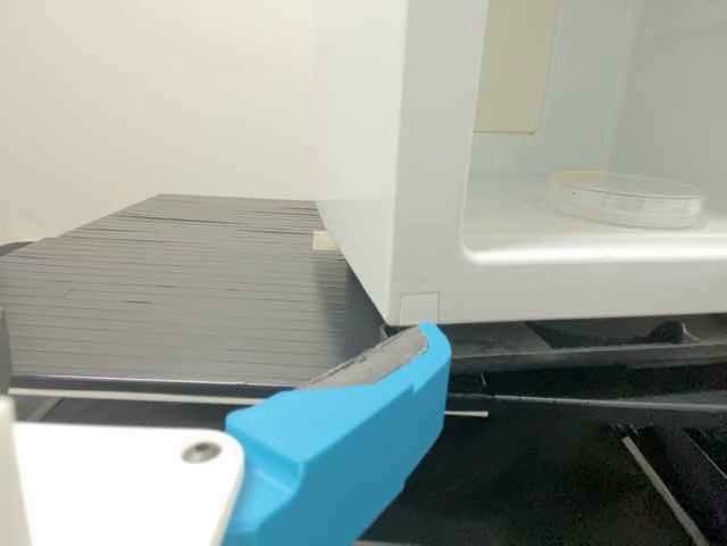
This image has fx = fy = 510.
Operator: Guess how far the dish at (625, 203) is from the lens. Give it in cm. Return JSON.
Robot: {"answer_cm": 30.2}
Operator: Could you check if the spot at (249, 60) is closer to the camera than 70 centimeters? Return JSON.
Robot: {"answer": false}
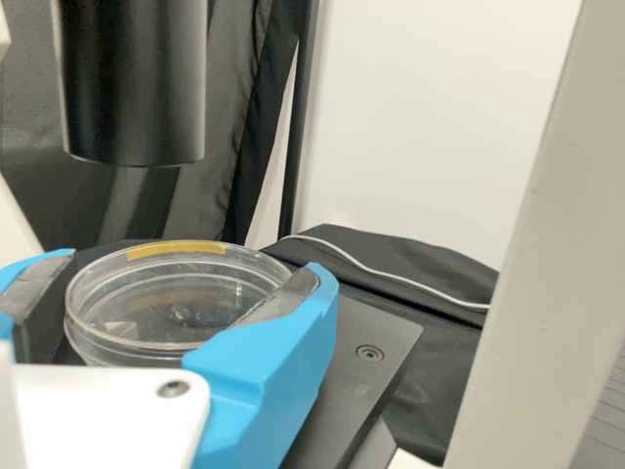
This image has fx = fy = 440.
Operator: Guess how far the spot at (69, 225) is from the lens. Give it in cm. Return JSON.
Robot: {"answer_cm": 66.9}
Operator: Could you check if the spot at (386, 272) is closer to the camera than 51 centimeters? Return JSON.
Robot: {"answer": false}
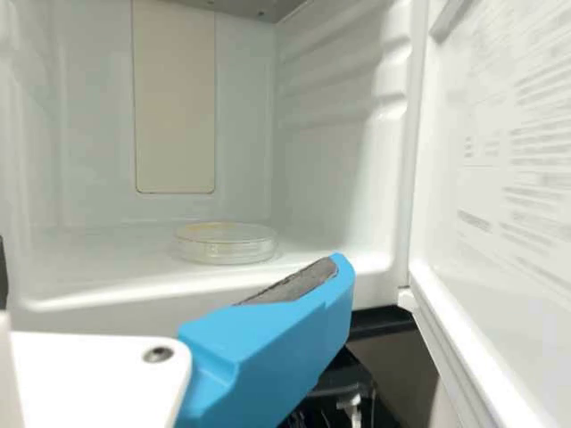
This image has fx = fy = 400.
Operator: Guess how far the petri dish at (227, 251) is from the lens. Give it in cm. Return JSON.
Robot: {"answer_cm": 32.3}
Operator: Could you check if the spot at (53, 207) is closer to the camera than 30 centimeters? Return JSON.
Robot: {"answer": false}
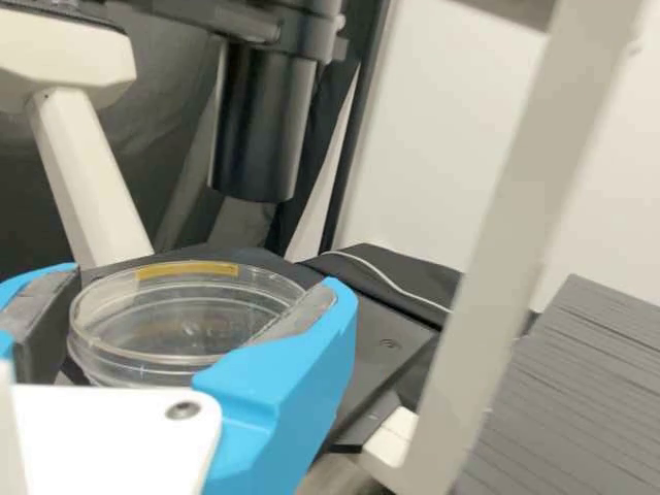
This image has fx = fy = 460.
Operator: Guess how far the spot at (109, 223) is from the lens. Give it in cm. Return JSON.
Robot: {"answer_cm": 31.0}
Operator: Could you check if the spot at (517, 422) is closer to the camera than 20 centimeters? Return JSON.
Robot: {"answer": false}
